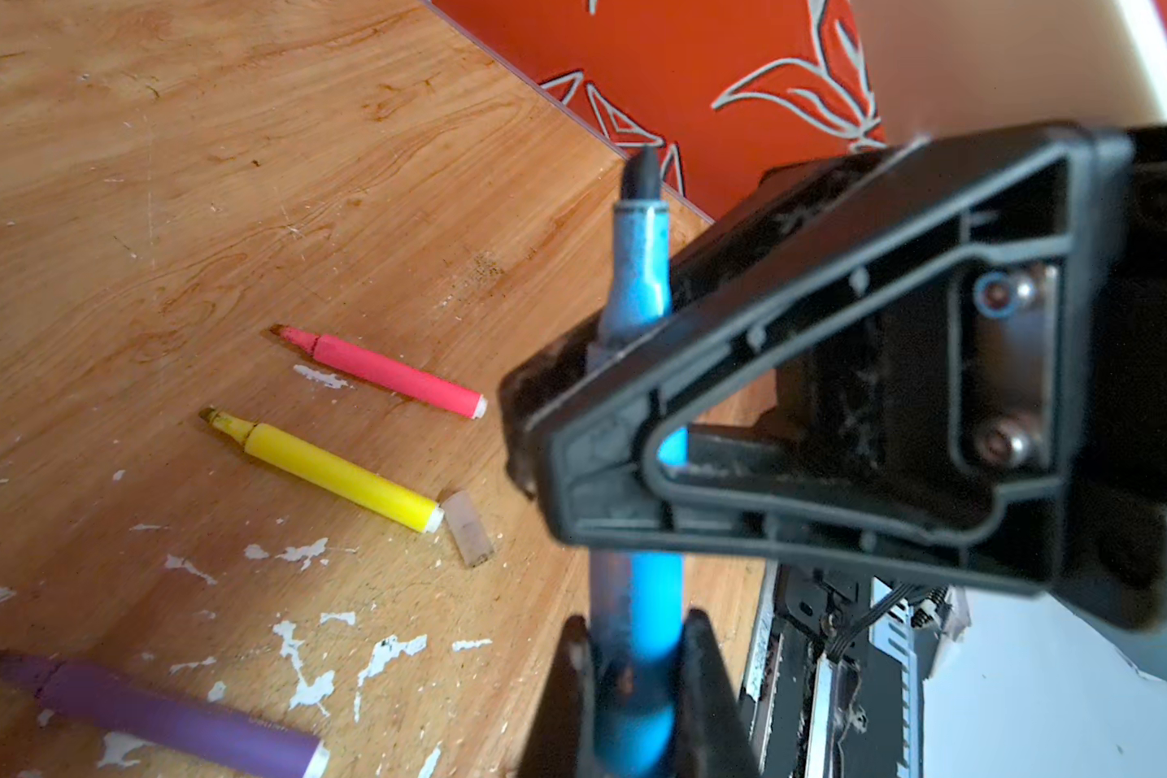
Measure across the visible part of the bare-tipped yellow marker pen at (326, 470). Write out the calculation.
Physical size ≈ 12.3 cm
Edges: (202, 414), (440, 522)
Size in pixels = √((440 − 202)² + (522 − 414)²) = 261 px
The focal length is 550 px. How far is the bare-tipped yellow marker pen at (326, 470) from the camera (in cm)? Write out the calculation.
Distance from the camera = focal length × physical size / size in pixels = 550 × 12.3 / 261 = 25.9 cm
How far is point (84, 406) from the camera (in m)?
0.250
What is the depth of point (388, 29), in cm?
51.5
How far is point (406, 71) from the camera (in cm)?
49.1
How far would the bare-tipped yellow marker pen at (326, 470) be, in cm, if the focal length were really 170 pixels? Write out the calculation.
Distance from the camera = focal length × physical size / size in pixels = 170 × 12.3 / 261 = 8.0 cm
